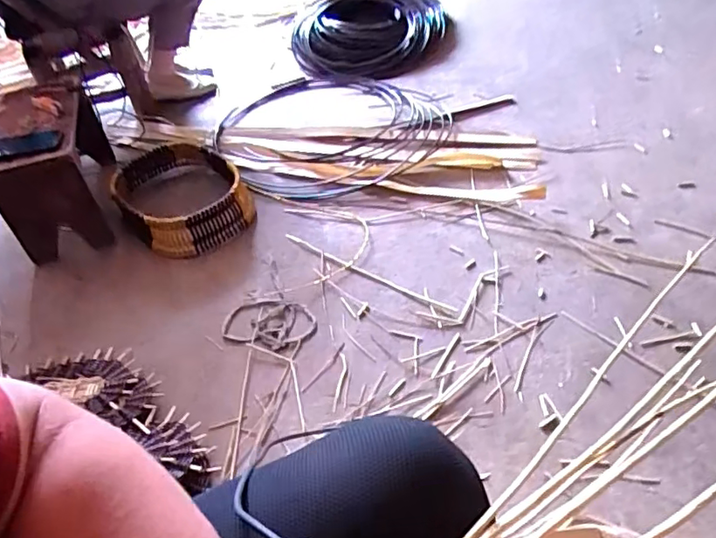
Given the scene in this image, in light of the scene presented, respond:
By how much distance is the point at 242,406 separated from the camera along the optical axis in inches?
40.88

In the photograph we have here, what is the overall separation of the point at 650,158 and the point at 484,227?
0.516m

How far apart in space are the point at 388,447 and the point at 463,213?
1013mm

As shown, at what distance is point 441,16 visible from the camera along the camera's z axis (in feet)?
7.138

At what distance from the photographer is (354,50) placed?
6.791 feet

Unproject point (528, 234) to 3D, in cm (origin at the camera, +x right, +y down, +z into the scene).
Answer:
(38.5, -7.6, 130.8)

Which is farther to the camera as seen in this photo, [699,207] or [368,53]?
[368,53]

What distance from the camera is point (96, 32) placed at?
1766mm

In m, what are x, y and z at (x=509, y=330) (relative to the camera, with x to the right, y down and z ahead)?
(0.292, 0.120, 1.107)

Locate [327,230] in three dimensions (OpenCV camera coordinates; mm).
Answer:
(-75, -92, 1391)

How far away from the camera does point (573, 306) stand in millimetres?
1146

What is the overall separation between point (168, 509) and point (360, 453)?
6.89 inches

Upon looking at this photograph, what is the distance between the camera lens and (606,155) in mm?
1531

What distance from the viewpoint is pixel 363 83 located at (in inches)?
74.94

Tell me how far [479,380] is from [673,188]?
0.750 m

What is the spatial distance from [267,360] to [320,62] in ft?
4.761

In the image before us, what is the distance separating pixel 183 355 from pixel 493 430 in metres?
0.626

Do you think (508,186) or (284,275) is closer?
(284,275)

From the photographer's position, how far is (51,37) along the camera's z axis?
1.666m

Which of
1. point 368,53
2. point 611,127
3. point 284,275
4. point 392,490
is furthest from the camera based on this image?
point 368,53

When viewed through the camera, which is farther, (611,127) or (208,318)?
(611,127)

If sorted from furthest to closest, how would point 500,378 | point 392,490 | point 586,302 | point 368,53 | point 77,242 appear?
point 368,53
point 77,242
point 586,302
point 500,378
point 392,490

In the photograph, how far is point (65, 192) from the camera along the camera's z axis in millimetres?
1258
